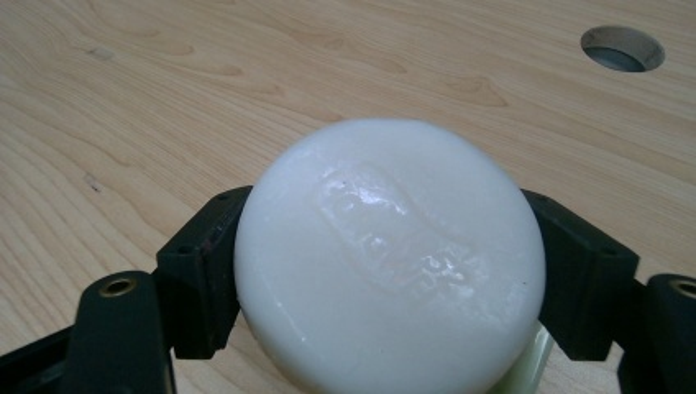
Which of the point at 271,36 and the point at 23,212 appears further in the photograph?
the point at 271,36

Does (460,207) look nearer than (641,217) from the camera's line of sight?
Yes

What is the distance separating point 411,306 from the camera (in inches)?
2.56

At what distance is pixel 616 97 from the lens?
212 millimetres

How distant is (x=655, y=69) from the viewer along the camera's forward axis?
222mm

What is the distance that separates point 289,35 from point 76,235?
0.617ft

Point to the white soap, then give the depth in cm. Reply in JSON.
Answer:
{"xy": [391, 253], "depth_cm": 6.9}

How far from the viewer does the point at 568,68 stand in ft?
0.746

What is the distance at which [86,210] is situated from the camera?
19.3cm

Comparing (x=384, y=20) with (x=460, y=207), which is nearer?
(x=460, y=207)

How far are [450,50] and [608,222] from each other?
145 mm

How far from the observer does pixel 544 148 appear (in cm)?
19.5

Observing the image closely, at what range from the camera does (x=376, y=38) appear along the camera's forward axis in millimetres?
254

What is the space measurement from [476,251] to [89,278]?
184mm

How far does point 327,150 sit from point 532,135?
6.46 inches

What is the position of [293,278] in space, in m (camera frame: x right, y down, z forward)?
(-0.010, 0.016, 0.068)

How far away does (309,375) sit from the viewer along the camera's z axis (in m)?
0.063

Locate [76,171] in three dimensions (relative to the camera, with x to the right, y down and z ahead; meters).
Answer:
(-0.159, -0.015, 0.208)
